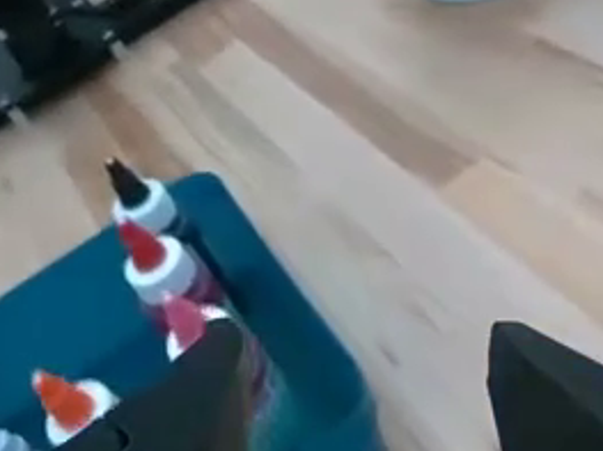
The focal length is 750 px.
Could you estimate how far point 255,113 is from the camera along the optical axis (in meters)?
0.540

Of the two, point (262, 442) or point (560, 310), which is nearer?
point (262, 442)

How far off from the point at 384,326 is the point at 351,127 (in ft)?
0.539

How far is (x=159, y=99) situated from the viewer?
600 mm

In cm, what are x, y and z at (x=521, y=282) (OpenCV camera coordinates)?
(10.8, 2.8, 36.4)

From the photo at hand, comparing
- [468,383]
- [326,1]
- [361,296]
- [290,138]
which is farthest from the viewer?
[326,1]

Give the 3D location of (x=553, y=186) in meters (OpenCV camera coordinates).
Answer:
(0.135, -0.021, 0.397)

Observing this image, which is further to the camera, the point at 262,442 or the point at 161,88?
the point at 161,88

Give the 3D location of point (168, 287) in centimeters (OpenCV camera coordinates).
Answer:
(-5.6, 2.6, 31.3)

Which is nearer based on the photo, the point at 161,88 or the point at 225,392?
the point at 225,392

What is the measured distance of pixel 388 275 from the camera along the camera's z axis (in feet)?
1.300

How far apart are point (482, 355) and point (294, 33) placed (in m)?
0.341

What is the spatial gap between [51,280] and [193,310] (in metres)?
0.151

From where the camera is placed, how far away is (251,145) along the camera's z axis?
0.517 m

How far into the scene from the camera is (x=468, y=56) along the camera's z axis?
497mm

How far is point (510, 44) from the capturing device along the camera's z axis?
489 mm

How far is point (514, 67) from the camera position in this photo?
47.2 centimetres

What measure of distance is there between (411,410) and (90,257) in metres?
0.186

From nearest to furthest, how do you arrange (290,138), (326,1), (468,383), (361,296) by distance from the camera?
(468,383)
(361,296)
(290,138)
(326,1)

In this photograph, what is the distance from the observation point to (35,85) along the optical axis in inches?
25.71

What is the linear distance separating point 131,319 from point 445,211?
0.189 meters

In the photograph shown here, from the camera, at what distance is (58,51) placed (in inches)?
26.16

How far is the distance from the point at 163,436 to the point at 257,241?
28.5cm
